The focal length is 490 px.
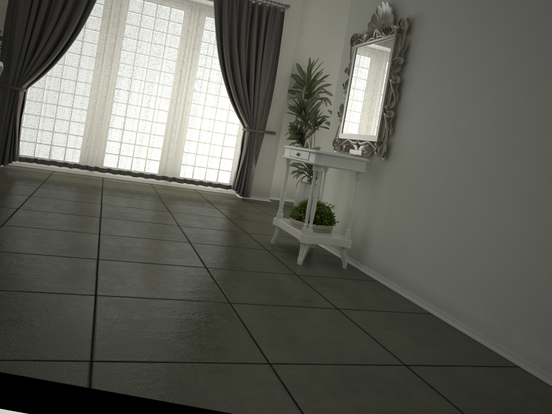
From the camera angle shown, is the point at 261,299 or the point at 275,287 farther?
the point at 275,287

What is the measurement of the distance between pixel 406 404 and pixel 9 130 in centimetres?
524

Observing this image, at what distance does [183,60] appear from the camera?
20.2 feet

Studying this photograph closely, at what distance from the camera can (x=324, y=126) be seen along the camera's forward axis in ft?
24.0

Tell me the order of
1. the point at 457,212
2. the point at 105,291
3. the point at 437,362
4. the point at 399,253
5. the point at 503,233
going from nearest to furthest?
the point at 437,362 → the point at 105,291 → the point at 503,233 → the point at 457,212 → the point at 399,253

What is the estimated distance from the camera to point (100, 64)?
5.81m

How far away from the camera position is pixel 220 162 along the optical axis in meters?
6.48

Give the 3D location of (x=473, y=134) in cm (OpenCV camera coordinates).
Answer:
(109, -40, 268)

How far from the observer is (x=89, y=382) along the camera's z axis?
1508mm

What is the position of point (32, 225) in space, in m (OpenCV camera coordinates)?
(-1.60, 0.12, 3.24)

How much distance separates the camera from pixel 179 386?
157 cm

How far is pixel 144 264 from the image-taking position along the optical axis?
110 inches

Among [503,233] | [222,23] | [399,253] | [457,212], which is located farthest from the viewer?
[222,23]

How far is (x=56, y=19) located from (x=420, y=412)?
18.1 ft

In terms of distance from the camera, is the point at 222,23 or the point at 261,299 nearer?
the point at 261,299

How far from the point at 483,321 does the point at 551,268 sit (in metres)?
0.48

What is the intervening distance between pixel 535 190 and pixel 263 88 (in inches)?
179

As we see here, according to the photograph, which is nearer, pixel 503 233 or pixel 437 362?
pixel 437 362

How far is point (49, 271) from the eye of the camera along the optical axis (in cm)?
241

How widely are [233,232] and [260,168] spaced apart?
8.83ft

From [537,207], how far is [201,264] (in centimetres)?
185

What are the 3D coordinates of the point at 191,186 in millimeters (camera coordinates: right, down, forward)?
(-1161, -289, 6762)

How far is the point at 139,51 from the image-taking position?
19.4 feet
